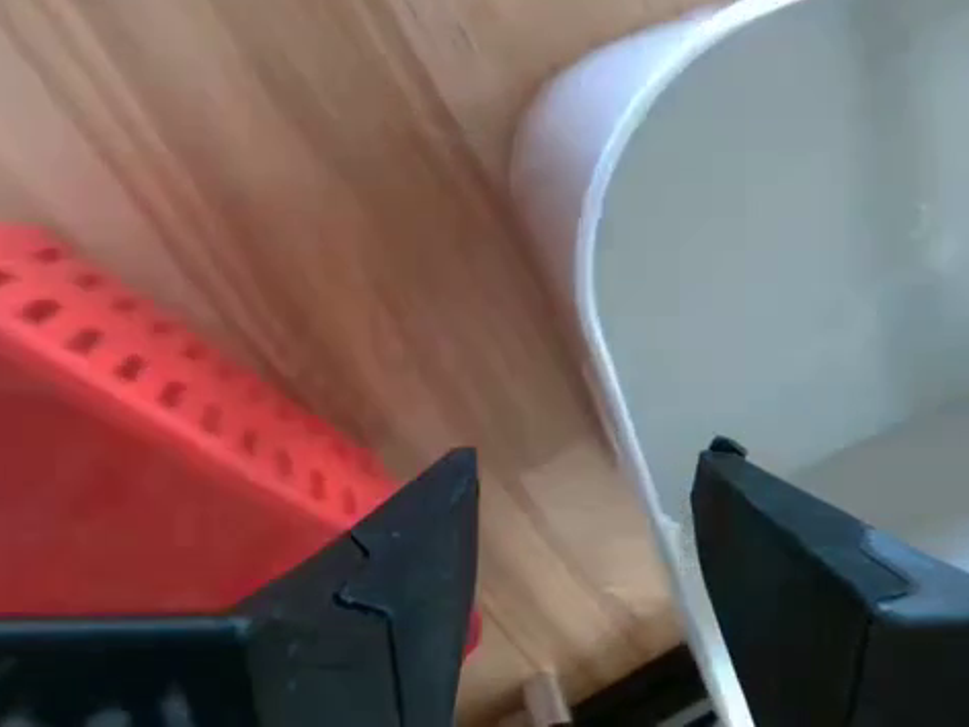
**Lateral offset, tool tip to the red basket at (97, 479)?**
left: 10.6 cm

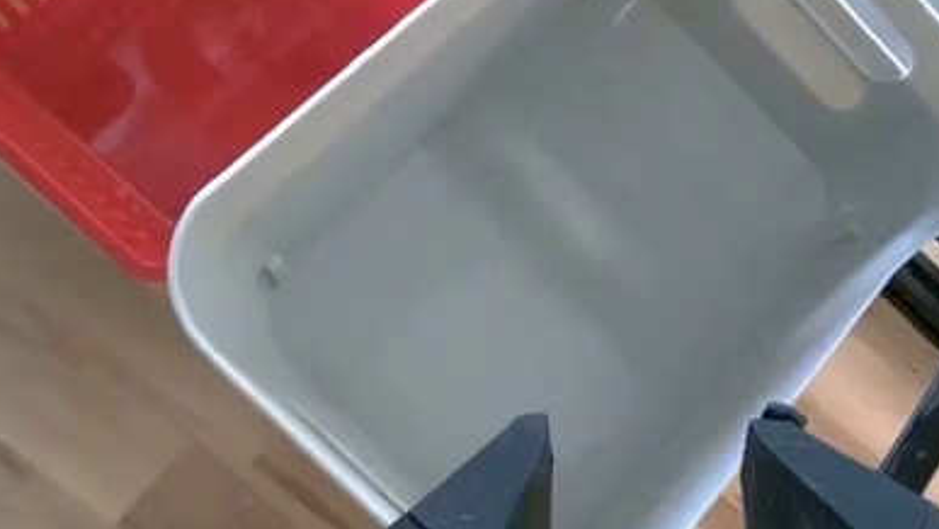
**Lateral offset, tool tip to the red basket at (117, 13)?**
left: 18.3 cm

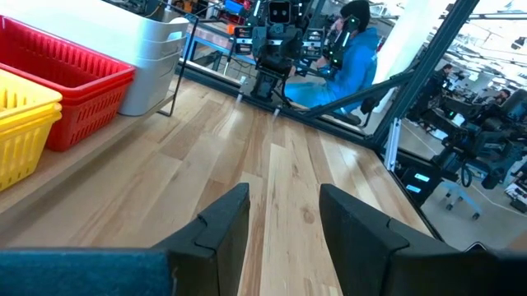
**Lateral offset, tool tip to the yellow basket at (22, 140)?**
left: 17.8 cm

